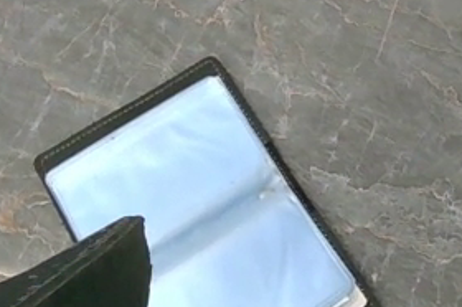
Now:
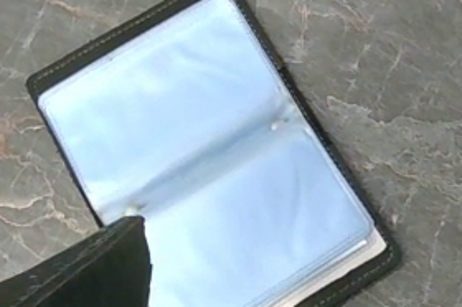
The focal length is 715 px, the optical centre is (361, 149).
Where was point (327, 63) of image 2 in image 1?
[309, 137]
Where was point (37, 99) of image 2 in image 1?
[44, 177]
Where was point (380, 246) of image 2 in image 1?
[361, 302]
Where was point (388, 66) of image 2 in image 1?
[364, 139]
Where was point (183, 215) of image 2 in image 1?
[180, 279]
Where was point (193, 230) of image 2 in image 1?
[189, 292]
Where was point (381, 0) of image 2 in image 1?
[357, 80]
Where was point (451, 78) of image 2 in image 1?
[421, 147]
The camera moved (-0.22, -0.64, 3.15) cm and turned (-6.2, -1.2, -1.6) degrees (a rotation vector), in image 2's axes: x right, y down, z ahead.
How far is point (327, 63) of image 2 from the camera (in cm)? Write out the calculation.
Match in image 1: (309, 137)
Lens distortion: small
With the camera's turn undone = (309, 137) rotated by (6.2, 1.2, 1.6) degrees = (325, 58)
Parallax in y = 58 - 63 = -5 px, too small to triangulate
Depth by eye: about 32.3 cm
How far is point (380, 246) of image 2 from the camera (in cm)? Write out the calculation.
Match in image 1: (361, 302)
Lens distortion: small
With the camera's turn undone = (361, 302) rotated by (6.2, 1.2, 1.6) degrees = (373, 223)
Parallax in y = 223 - 246 = -23 px
Pixels from centre = 223 - 149 = 74 px
Depth = (focal length * move down - pixels from centre * move ahead) / parallax = (715 * (-0.64) - 74 * 3.15) / (-23) = (-457.6 - 233.1) / (-23) = -690.7 / (-23) = 30.0 cm
